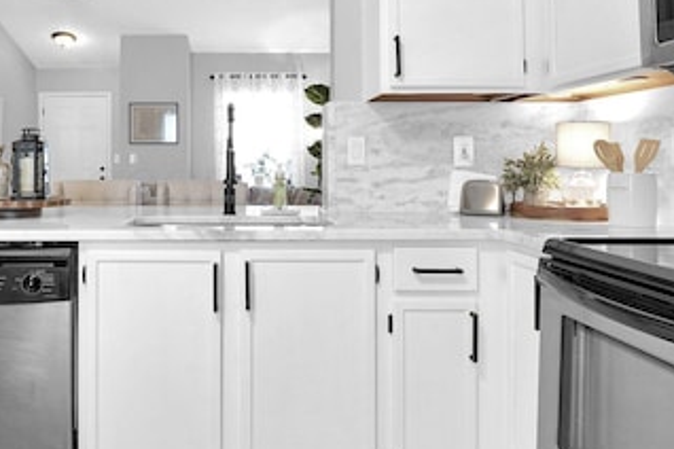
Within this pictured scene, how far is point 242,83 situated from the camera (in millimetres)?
9487

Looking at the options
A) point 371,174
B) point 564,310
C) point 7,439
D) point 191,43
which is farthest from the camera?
point 191,43

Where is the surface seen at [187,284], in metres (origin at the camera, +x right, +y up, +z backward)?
(-0.44, -0.18, -2.14)

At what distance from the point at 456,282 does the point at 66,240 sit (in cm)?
117

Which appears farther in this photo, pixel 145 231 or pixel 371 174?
pixel 371 174

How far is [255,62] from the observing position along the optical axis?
31.2 ft

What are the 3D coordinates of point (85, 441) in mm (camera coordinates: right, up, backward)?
(-746, -646, -2124)

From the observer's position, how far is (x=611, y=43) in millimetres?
2207

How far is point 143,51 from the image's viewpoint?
28.2 feet

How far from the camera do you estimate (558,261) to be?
59.1 inches

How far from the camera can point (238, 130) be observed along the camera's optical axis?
9.41 metres

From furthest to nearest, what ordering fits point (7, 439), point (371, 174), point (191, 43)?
point (191, 43), point (371, 174), point (7, 439)

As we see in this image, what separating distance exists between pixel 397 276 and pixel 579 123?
0.85 m

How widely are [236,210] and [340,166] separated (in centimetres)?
52

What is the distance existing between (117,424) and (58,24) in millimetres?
7009

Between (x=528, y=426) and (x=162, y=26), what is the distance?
284 inches

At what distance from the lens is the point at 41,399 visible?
207 centimetres

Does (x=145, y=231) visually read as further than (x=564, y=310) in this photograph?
Yes

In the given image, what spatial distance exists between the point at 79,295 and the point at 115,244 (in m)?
0.18

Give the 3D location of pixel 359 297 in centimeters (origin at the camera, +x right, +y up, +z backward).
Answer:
(6, -22, -225)

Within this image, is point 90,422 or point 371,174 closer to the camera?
point 90,422

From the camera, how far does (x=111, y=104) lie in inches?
382

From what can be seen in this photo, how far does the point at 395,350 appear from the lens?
89.5 inches
